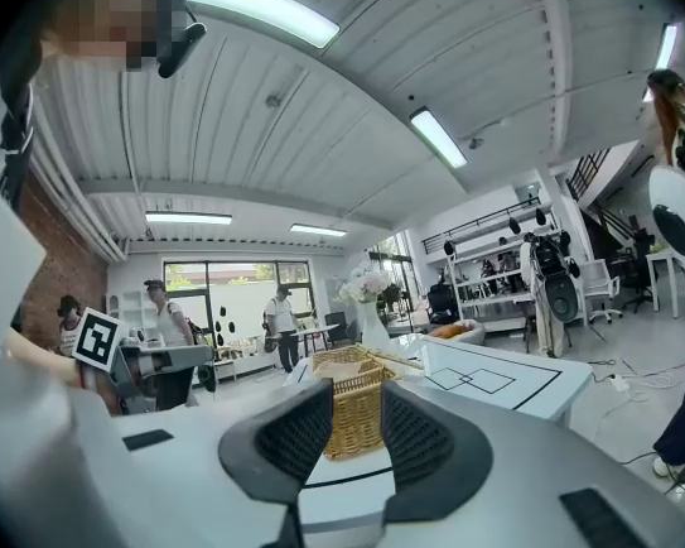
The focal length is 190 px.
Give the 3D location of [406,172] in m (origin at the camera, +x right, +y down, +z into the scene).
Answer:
(0.984, -1.612, 2.728)

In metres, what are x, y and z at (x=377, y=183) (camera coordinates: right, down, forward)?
(0.571, -1.515, 3.012)

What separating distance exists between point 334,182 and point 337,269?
9.311ft

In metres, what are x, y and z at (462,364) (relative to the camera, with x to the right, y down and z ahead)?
(0.301, 0.226, 0.397)

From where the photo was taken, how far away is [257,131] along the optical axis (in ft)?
5.660

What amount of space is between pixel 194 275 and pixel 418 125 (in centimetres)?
470.5

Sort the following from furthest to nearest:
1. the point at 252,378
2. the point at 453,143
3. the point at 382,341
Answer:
1. the point at 252,378
2. the point at 453,143
3. the point at 382,341

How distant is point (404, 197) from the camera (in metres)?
3.516

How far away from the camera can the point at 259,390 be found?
2.649 metres

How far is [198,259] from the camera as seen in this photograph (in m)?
3.685

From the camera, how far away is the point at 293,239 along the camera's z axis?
4.639 m

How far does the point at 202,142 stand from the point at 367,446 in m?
2.675

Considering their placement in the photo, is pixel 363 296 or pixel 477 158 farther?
pixel 477 158

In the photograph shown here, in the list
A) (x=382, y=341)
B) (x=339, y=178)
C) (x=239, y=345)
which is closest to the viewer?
(x=382, y=341)

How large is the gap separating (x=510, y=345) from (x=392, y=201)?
3.208 meters

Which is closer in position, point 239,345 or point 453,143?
point 453,143

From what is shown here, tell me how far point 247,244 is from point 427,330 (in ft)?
14.728

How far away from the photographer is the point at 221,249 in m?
3.853

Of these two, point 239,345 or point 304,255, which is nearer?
point 239,345

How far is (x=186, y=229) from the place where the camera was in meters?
3.064

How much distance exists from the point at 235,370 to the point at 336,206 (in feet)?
12.682

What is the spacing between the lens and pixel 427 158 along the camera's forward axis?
236.0 cm

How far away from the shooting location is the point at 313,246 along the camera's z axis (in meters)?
5.220
